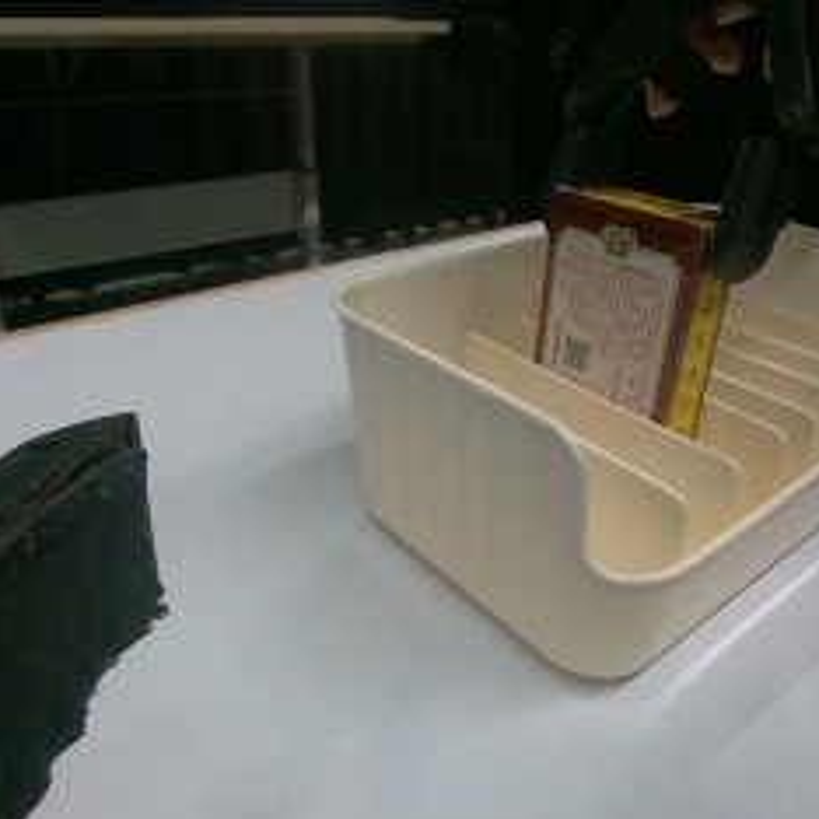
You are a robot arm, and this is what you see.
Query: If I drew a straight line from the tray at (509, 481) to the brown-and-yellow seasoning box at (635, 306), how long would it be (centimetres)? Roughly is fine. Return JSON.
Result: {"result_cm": 8}
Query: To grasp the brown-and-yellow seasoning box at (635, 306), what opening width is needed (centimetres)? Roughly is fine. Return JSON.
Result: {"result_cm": 6}
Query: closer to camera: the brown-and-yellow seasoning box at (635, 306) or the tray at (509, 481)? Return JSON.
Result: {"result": "tray"}
